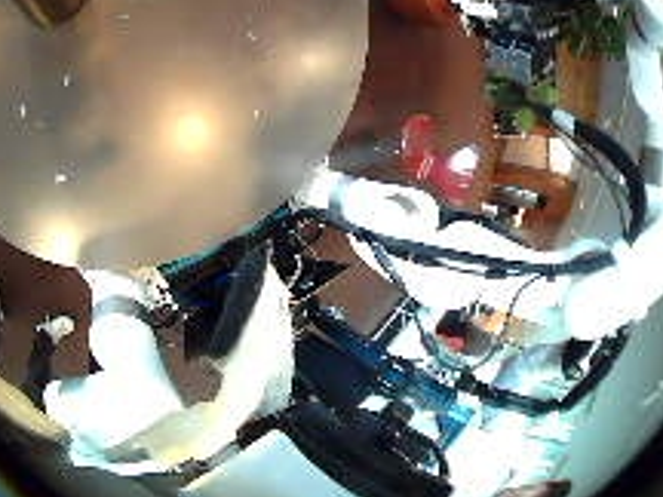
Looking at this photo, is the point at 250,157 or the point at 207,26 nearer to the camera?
the point at 207,26

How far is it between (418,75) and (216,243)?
7.707 feet

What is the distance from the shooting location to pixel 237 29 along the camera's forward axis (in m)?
0.23

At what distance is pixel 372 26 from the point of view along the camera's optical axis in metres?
1.13

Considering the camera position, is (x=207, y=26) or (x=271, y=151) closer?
(x=207, y=26)

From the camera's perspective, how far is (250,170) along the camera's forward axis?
36.9cm

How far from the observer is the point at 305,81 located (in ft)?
1.15

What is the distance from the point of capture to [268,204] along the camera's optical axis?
0.43 m

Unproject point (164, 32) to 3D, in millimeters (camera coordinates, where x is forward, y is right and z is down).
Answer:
(171, -236, -264)

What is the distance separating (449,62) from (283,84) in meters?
3.02

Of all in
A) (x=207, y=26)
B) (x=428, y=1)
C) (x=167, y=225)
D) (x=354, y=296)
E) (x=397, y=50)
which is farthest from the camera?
(x=354, y=296)

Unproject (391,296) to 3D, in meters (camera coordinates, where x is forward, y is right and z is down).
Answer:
(3.236, 0.799, 0.672)

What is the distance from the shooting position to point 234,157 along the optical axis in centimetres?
34.0

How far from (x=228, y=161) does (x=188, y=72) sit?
15.2cm

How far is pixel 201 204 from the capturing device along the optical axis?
340 mm

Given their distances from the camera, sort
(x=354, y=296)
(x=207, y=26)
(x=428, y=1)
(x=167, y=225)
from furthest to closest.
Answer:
(x=354, y=296) → (x=428, y=1) → (x=167, y=225) → (x=207, y=26)

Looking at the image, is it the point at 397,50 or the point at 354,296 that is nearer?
the point at 397,50

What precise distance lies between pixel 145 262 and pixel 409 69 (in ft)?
7.51

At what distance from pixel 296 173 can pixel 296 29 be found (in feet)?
0.92

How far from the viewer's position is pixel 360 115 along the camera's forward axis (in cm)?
145.9

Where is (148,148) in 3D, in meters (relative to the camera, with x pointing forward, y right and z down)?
(0.248, -0.257, -0.116)

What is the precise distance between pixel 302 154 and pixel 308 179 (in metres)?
0.06

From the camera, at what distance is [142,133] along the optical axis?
23.1 cm
